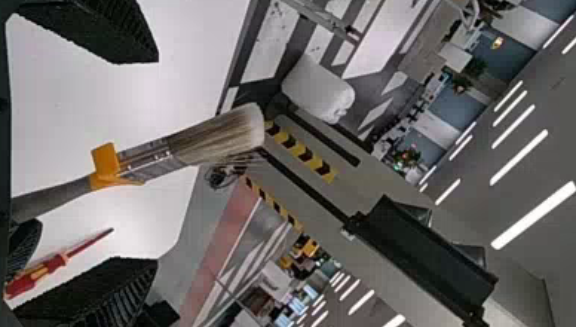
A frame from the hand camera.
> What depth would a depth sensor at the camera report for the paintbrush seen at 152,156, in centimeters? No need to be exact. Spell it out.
Nineteen centimetres.
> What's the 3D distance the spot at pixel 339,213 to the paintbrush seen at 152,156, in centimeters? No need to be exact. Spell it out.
One hundred seventy-three centimetres.
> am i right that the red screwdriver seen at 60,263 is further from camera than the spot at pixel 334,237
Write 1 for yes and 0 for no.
0
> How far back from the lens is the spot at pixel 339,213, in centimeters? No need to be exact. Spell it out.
One hundred eighty-six centimetres.
